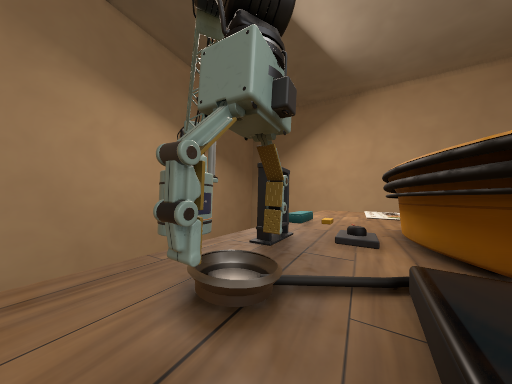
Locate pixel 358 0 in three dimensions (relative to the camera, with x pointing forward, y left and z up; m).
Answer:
(1.570, -0.886, 1.656)

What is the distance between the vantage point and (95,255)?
1566 millimetres

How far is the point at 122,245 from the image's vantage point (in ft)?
5.72

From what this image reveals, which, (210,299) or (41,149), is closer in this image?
(210,299)

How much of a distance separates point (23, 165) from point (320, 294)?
1962 mm

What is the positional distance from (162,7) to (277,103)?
7.652 ft

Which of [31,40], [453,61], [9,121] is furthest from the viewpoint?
[453,61]

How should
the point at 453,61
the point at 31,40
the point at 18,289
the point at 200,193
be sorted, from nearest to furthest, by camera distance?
the point at 200,193
the point at 18,289
the point at 31,40
the point at 453,61

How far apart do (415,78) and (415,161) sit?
331.7 centimetres

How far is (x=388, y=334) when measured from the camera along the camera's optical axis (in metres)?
0.14

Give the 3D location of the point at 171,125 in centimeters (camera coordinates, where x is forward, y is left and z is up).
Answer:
(219.0, 101.9, 80.2)

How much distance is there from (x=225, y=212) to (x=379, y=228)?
2.58 m

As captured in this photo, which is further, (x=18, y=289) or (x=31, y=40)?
(x=31, y=40)

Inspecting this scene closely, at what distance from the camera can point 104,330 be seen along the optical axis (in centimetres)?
14.0

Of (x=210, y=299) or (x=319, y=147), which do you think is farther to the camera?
(x=319, y=147)

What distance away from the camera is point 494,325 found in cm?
10.4

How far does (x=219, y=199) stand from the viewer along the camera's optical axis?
2941 millimetres

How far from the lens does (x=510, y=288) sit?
0.15 metres

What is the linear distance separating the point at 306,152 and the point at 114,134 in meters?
2.74

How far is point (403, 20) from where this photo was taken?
1.73 m

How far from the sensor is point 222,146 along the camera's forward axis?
9.841 ft

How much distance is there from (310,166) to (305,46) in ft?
5.66

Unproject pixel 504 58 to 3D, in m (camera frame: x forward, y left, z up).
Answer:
(2.154, -2.947, 1.583)
